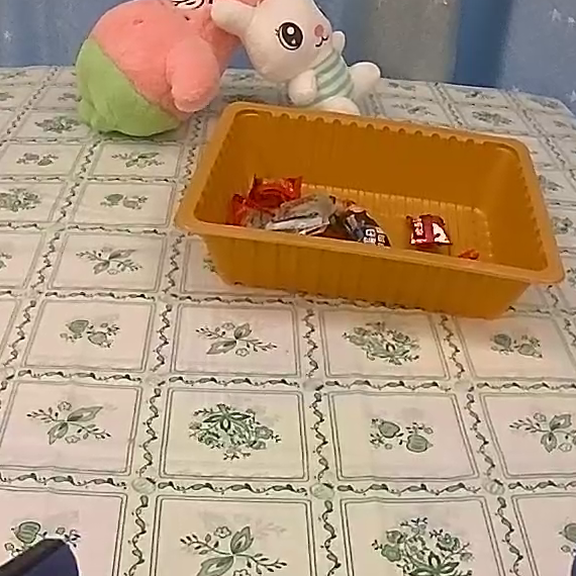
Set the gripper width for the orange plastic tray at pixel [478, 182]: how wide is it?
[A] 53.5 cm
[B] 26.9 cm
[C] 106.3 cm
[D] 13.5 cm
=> [B] 26.9 cm
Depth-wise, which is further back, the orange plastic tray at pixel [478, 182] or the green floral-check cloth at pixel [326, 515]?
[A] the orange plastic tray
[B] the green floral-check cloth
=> [A] the orange plastic tray
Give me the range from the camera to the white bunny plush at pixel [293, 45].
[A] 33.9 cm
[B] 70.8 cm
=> [B] 70.8 cm
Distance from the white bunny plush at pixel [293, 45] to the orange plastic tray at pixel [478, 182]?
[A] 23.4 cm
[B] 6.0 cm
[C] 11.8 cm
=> [A] 23.4 cm
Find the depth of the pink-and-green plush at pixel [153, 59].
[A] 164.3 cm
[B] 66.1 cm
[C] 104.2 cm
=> [B] 66.1 cm
